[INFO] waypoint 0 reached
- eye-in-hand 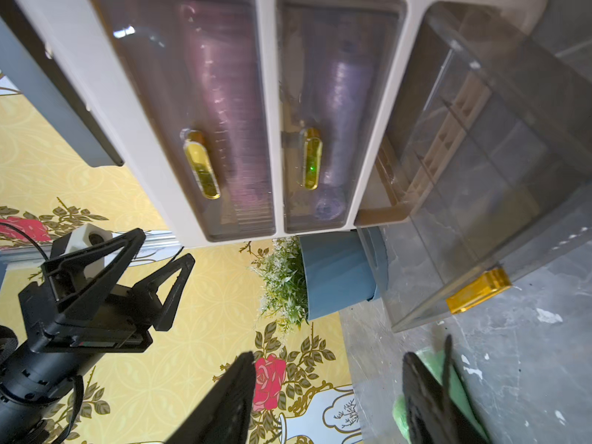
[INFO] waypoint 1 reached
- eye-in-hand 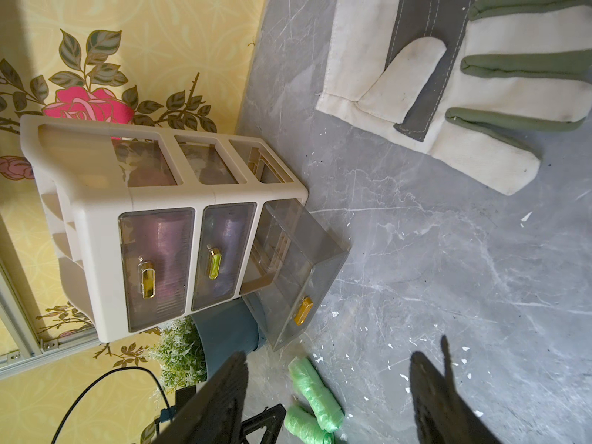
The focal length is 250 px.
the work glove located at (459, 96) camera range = 200 millimeters
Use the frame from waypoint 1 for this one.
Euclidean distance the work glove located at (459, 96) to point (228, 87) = 443 millimeters
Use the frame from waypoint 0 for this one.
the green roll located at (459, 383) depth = 222 millimeters
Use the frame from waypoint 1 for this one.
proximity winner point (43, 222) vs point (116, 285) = point (116, 285)
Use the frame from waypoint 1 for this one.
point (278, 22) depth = 398 millimeters
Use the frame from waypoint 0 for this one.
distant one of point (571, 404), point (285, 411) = point (285, 411)
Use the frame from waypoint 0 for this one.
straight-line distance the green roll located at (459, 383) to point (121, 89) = 335 millimeters
